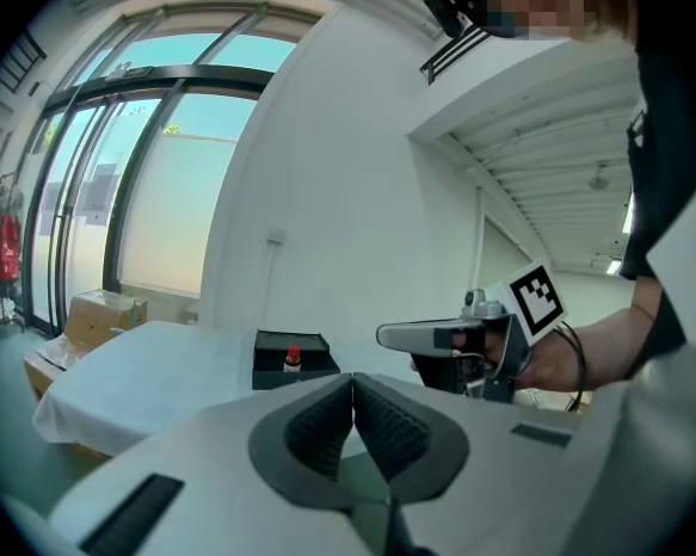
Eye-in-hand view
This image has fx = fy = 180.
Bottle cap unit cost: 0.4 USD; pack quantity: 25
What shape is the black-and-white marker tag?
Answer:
Square
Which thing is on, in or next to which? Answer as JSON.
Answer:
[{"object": "white cloth", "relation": "on", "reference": "table"}, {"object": "black box", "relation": "on", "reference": "table"}, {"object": "red-capped bottle", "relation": "in", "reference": "black box"}, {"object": "cardboard box", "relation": "next to", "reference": "table"}]
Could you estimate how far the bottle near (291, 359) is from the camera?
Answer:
45.2 cm
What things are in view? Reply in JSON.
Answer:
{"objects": ["glass door", "table", "white tablecloth", "black box", "small bottle", "cardboard box", "person", "handheld gripper", "marker tag", "railing"]}
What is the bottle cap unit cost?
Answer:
0.4 USD
